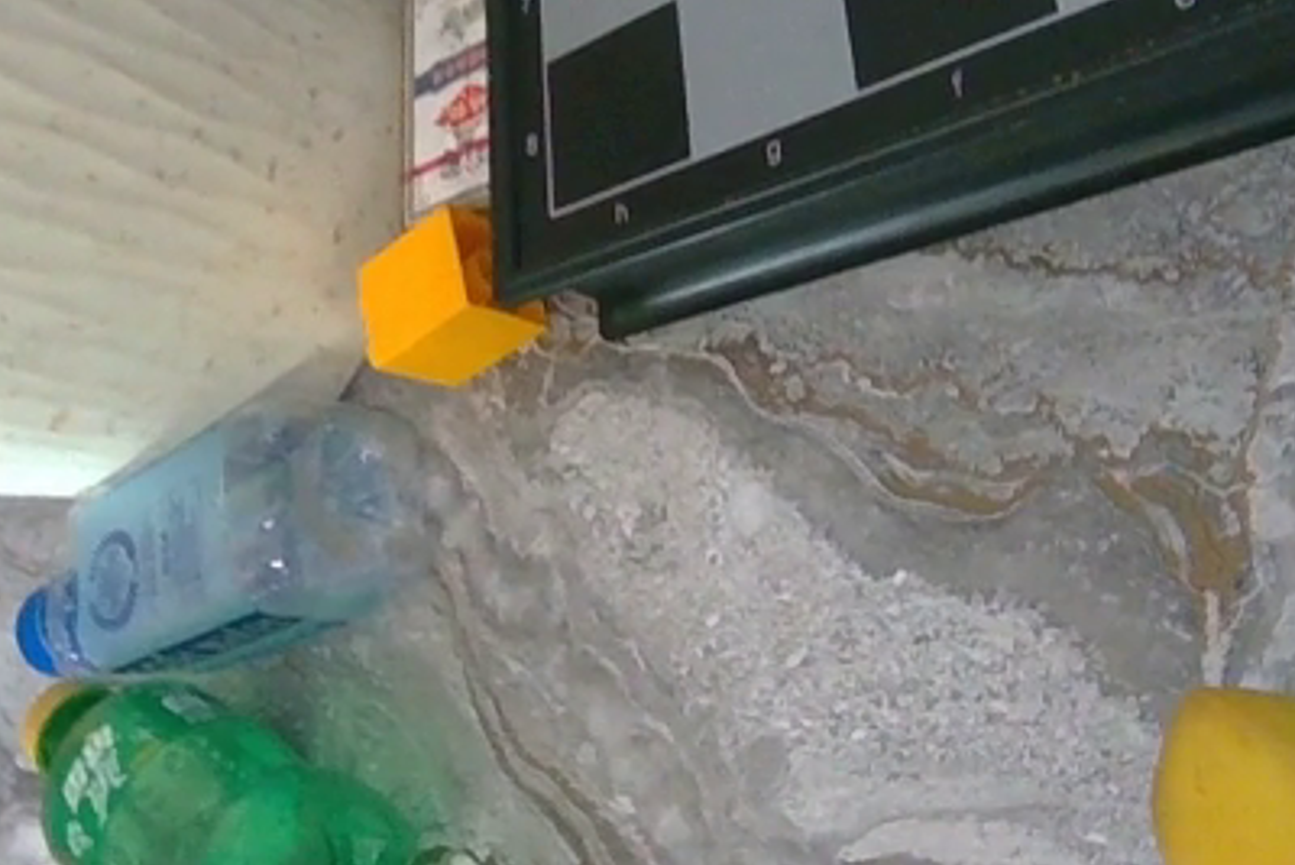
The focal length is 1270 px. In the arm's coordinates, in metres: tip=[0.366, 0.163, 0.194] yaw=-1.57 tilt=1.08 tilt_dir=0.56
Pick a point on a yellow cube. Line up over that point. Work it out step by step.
Yellow cube: pixel (428, 299)
Where the gripper would land: (1269, 777)
Offset right in the image ≈ -0.164 m
Offset up in the image ≈ 0.123 m
Image right, in the arm's axes = (cos(yaw), sin(yaw)) = (cos(-1.57), sin(-1.57)) = (0.001, -1.000)
Image up, in the arm's axes = (-sin(yaw), cos(yaw)) = (1.000, 0.001)
Move = offset right × image right + offset up × image up = -0.164 × (0.001, -1.000) + 0.123 × (1.000, 0.001) = (0.123, 0.164) m
New position = tip + move = (0.366, 0.163) + (0.123, 0.164) = (0.489, 0.327) m
Length of the move = √(0.123² + 0.164²) = 0.205 m
Lined up to begin with (within 0.02 m)? 0.205 ≥ 0.02, so no
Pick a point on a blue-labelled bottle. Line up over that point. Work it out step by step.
Blue-labelled bottle: pixel (292, 516)
Where the gripper would land: (1269, 777)
Offset right in the image ≈ -0.197 m
Offset up in the image ≈ 0.069 m
Image right, in the arm's axes = (cos(yaw), sin(yaw)) = (cos(-1.57), sin(-1.57)) = (0.001, -1.000)
Image up, in the arm's axes = (-sin(yaw), cos(yaw)) = (1.000, 0.001)
Move = offset right × image right + offset up × image up = -0.197 × (0.001, -1.000) + 0.069 × (1.000, 0.001) = (0.069, 0.197) m
New position = tip + move = (0.366, 0.163) + (0.069, 0.197) = (0.435, 0.360) m
Length of the move = √(0.069² + 0.197²) = 0.209 m
Lined up to begin with (within 0.02 m)? 0.209 ≥ 0.02, so no
